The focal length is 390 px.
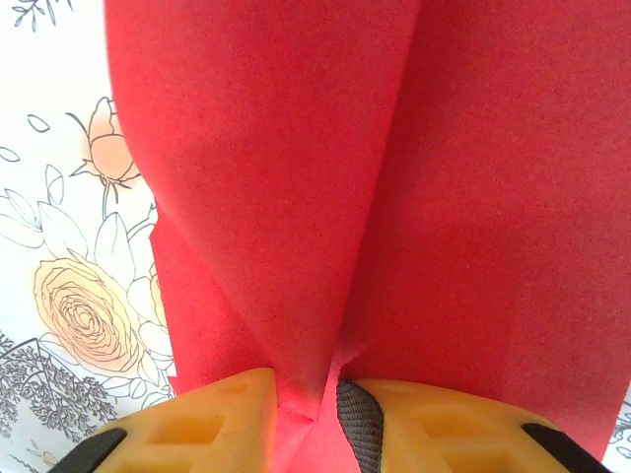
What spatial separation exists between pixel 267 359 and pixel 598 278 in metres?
0.064

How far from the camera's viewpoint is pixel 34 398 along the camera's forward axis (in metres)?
0.124

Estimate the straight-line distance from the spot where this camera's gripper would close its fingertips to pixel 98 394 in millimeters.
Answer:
68

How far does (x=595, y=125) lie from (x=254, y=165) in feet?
0.171

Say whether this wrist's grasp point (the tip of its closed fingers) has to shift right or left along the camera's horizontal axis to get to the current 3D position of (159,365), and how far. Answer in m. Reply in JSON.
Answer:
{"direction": "left", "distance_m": 0.041}

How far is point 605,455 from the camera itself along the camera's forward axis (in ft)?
0.257

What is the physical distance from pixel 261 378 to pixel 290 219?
1.40 inches

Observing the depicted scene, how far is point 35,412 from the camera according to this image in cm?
12.7

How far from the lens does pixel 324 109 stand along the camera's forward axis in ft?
0.200

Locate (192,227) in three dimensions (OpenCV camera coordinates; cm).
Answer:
(-2.4, -0.2, 7.5)

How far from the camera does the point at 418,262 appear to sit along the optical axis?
0.225 ft

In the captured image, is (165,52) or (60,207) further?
(60,207)

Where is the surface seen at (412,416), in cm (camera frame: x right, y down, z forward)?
(1.6, 3.1, 6.6)

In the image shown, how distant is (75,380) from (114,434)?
0.064 m

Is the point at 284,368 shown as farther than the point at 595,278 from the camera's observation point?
Yes

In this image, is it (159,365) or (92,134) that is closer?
(92,134)

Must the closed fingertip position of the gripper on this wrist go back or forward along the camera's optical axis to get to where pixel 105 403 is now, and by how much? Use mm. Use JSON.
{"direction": "forward", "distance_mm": 18}

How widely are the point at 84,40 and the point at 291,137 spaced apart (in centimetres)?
4.0

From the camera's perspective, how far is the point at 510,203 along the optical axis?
61 mm

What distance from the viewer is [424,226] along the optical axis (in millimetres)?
66

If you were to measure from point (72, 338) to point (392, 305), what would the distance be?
8.7 centimetres

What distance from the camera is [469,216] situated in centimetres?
6.3

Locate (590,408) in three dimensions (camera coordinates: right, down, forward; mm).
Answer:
(51, 33, 72)

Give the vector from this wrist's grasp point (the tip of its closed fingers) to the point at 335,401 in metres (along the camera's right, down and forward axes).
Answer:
(0.003, 0.001, -0.008)

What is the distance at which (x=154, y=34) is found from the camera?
0.203 ft
